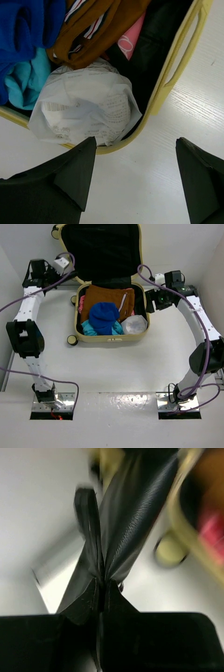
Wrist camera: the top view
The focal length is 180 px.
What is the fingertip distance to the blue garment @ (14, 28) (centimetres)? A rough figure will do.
22 centimetres
